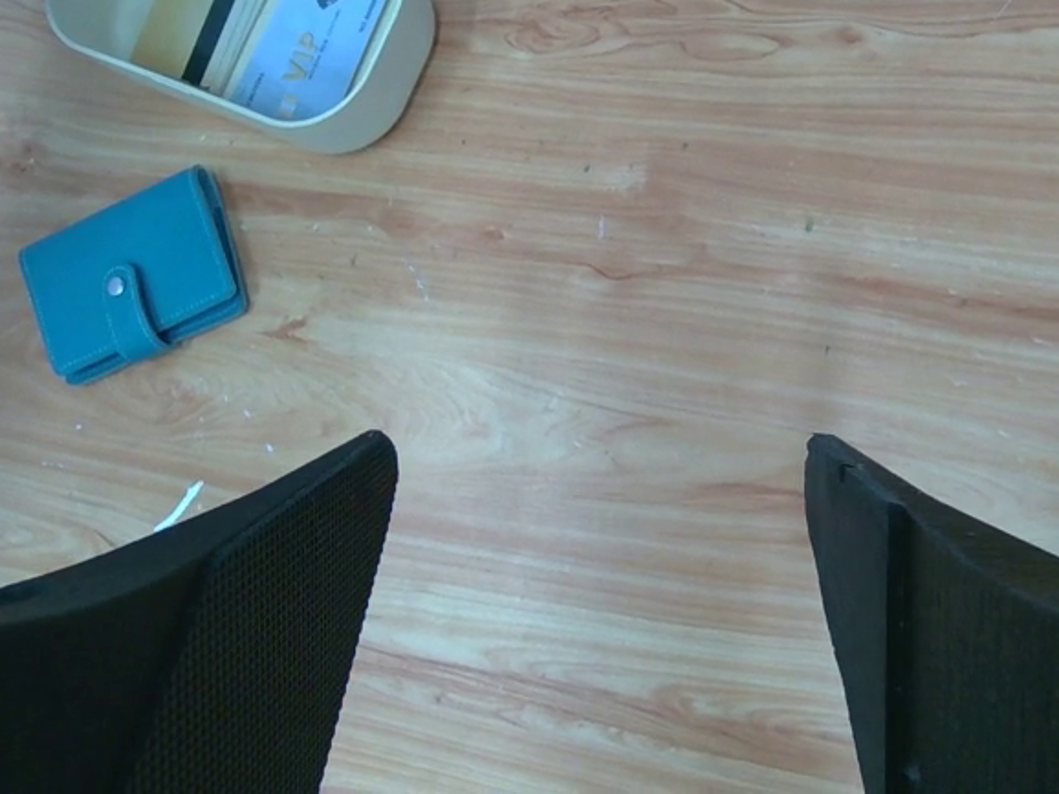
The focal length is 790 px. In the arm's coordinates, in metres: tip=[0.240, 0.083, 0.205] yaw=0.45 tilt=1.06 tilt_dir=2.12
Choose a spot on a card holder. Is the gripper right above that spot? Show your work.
Card holder: pixel (132, 279)
Spot straight below the gripper: (697, 478)
Offset right in the picture: about -0.265 m
Offset up in the picture: about 0.093 m
Picture right, in the arm's axes = (cos(yaw), sin(yaw)) = (cos(0.45), sin(0.45)) = (0.900, 0.435)
Picture up, in the arm's axes = (-sin(yaw), cos(yaw)) = (-0.435, 0.900)
Move = offset right * picture right + offset up * picture up = -0.265 * (0.900, 0.435) + 0.093 * (-0.435, 0.900) = (-0.279, -0.032) m
New position = tip + move = (0.240, 0.083) + (-0.279, -0.032) = (-0.039, 0.051) m
Length of the move = sqrt((-0.279)^2 + (-0.032)^2) = 0.281 m
Lined up (within 0.02 m)? 0.281 >= 0.02, so no
